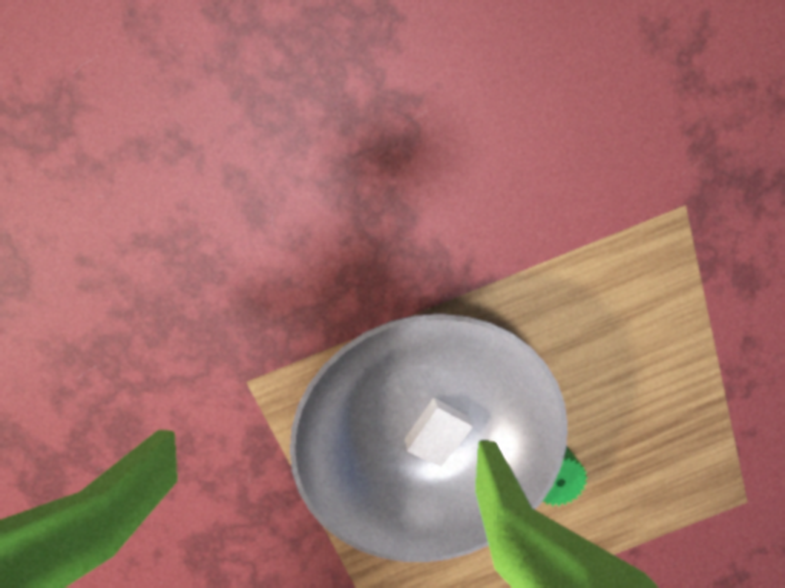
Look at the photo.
gripper tip distance to the bowl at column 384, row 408:
20.5 cm
side shift to align with the point at column 51, row 305:
left: 19.3 cm
wrist image vertical delta from the gripper axis to the point at column 526, row 170:
up: 9.0 cm
